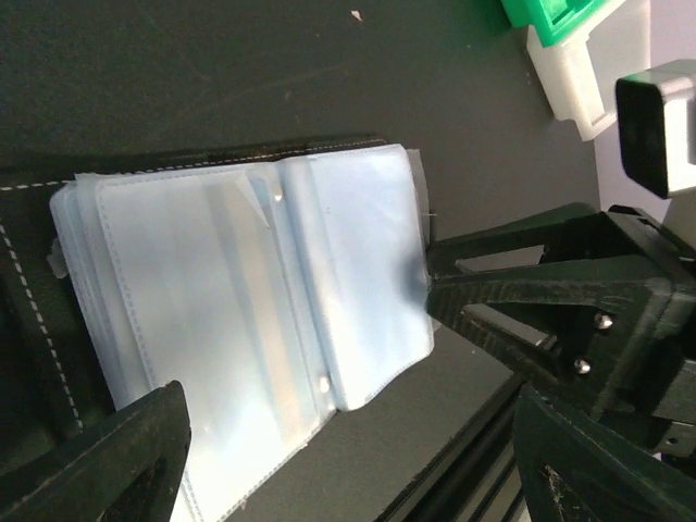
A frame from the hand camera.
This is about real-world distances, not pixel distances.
- distance between pixel column 344, row 470 and pixel column 427, row 487: 8.0 cm
- pixel column 404, row 173 depth: 18.0 cm
- sensor-to-pixel column 344, row 470 distance: 17.3 cm
- depth to pixel column 238, row 472: 12.3 cm
